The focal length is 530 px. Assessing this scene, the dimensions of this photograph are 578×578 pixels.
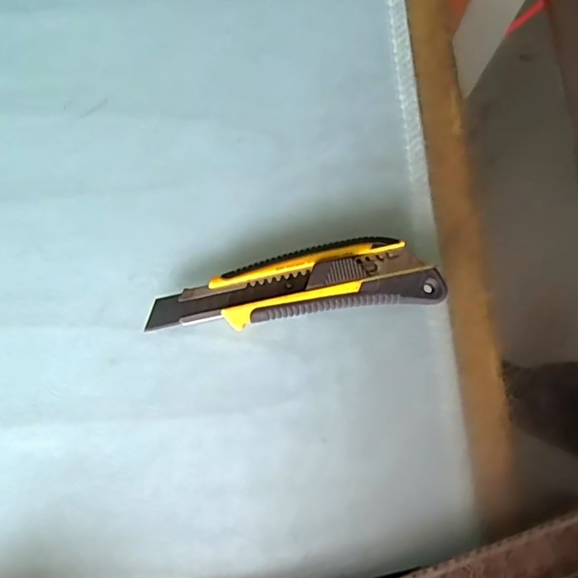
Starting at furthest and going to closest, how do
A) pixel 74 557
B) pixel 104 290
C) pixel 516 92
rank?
1. pixel 516 92
2. pixel 104 290
3. pixel 74 557

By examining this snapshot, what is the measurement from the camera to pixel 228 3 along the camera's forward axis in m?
0.373

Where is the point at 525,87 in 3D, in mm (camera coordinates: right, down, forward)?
(519, -442, 1162)

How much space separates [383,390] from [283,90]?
208 mm

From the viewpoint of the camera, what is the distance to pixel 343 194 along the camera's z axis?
0.339m

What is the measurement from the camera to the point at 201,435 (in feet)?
1.005

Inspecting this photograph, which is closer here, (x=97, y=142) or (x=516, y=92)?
(x=97, y=142)

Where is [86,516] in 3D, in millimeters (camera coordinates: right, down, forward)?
(-113, 127, 296)

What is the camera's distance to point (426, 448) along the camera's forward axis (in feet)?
0.991

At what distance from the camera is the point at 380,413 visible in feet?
1.011

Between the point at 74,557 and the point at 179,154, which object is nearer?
the point at 74,557

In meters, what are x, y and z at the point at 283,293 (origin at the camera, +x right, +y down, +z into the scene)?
(-0.003, 0.002, 0.304)

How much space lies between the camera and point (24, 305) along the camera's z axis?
326 mm

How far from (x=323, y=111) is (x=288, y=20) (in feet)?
0.238

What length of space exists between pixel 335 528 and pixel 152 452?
11.2 centimetres

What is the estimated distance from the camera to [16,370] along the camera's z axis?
0.315m

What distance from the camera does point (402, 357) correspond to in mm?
315

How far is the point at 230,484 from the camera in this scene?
0.987ft

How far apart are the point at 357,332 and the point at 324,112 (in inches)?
5.91

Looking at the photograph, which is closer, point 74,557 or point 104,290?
point 74,557

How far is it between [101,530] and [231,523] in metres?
0.072

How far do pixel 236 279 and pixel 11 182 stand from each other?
16.9cm

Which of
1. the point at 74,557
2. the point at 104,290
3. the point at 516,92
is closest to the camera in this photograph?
the point at 74,557
